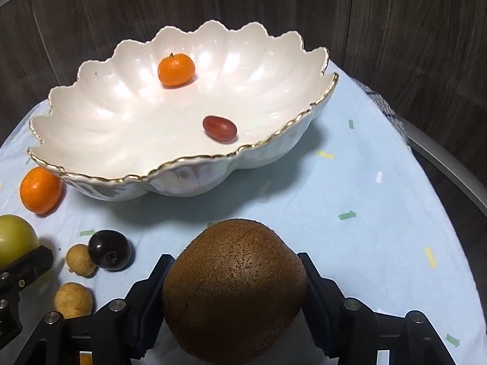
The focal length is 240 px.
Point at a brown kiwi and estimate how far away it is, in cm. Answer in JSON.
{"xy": [233, 290], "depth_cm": 7.1}
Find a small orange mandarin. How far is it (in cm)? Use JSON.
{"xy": [177, 68], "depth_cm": 24.9}
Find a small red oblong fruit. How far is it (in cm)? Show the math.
Position in the image: (222, 129)
Endpoints: (216, 140), (222, 117)
Apparent span = √((222 - 216)² + (140 - 117)²) = 24 px
Physical span ≈ 2.0 cm
Distance = focal length · physical span / apparent span = 240 · 2.0 / 24 = 20.0 cm
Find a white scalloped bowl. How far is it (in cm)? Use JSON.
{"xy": [121, 136], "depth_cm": 21.7}
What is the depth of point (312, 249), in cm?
13.8
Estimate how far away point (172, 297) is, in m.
0.077
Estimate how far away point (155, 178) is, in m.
0.104
